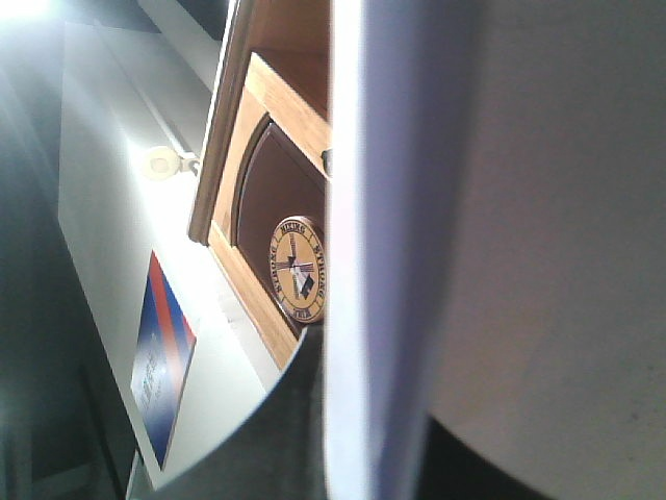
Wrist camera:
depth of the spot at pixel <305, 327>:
75cm
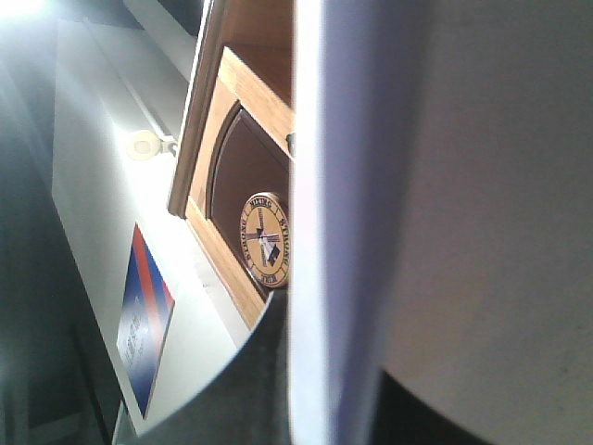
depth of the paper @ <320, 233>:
7cm
